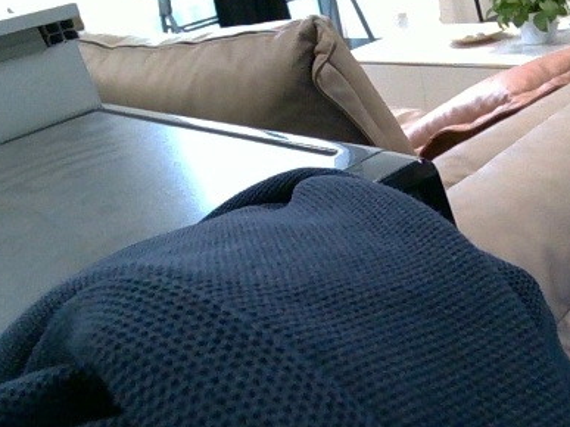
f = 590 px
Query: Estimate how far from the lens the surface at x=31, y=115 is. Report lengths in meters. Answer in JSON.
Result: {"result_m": 0.680}
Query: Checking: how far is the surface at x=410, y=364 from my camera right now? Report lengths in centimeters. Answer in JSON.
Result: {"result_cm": 6.1}
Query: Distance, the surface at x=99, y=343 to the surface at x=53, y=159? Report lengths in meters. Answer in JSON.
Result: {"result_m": 0.512}
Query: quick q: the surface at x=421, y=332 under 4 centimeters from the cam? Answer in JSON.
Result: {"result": false}
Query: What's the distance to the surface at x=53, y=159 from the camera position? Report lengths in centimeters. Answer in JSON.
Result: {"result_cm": 54.1}
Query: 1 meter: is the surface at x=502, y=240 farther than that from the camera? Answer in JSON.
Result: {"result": false}
